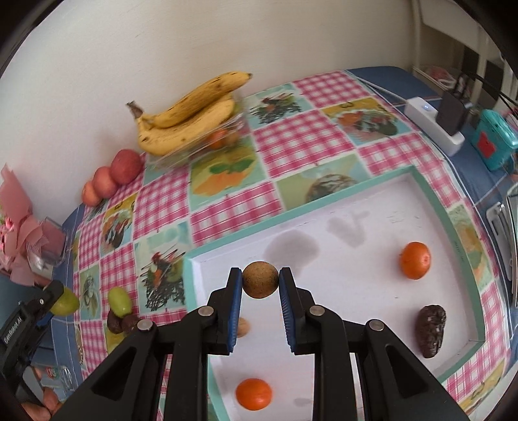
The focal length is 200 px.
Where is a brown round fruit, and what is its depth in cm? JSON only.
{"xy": [260, 279], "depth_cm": 11.8}
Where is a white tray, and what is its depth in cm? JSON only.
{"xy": [324, 207], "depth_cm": 19.9}
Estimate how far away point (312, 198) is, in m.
0.221
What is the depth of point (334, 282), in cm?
17.8
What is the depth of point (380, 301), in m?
0.154
